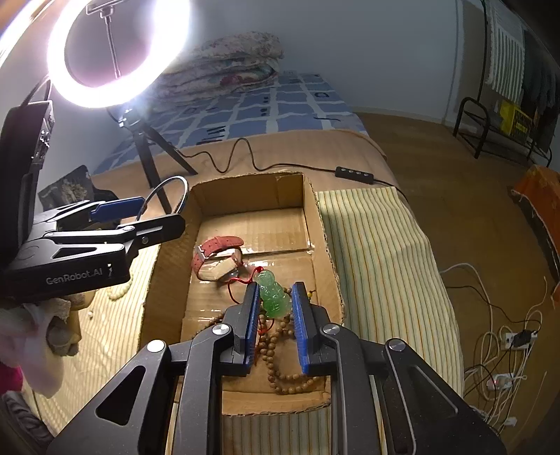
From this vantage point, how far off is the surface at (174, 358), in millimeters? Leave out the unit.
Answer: 61
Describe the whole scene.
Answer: A black gripper reaches over an open cardboard box on a striped cloth, with a few accessories inside the box. Another black robotic arm or gripper comes in from the left, under a lit ring light on a tripod. Behind them are a blue patterned surface with folded fabric piled on it, and a brown floor with tangled white cables to the right.
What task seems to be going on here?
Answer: The gripper seems to be picking up or putting down a green piece of jewelry at an open cardboard box.
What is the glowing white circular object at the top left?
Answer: A ring light
